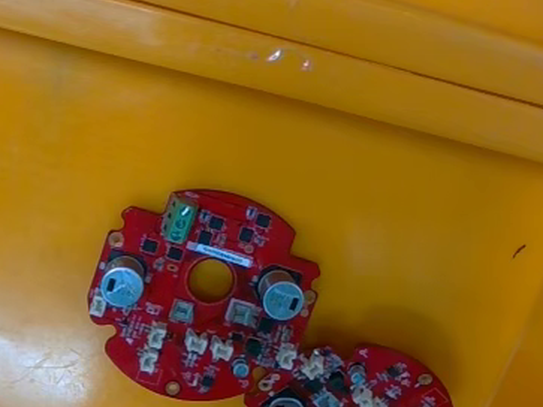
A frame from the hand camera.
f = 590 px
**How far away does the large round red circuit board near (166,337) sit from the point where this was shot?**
24.5 centimeters

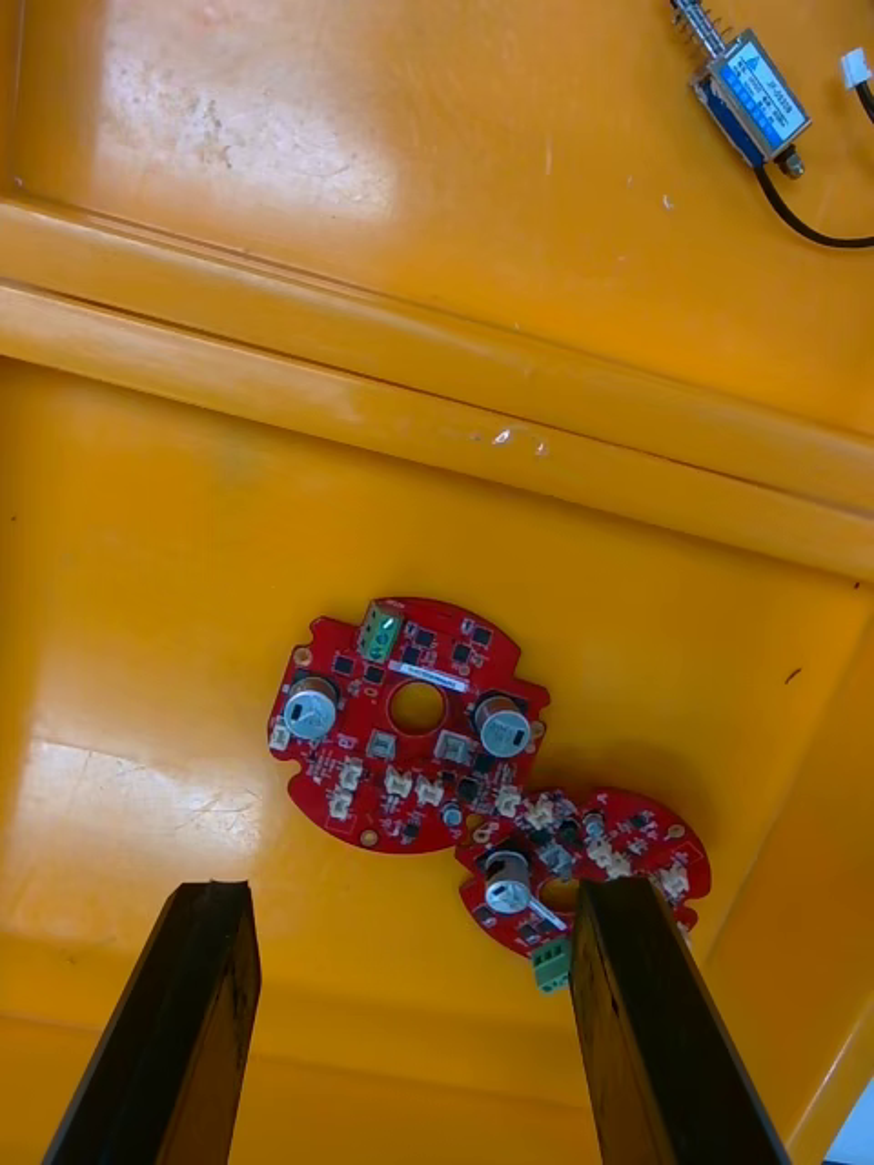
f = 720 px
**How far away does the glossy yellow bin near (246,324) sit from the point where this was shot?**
15.4 centimeters

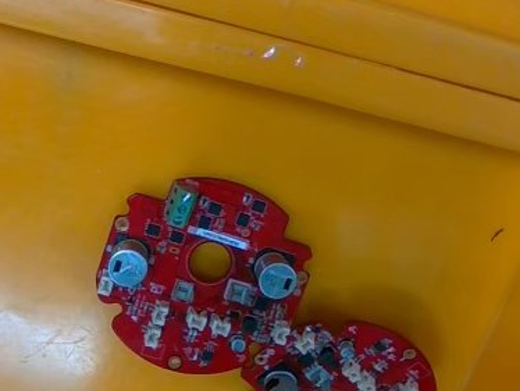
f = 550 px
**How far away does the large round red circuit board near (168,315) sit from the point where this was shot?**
24.5 centimeters

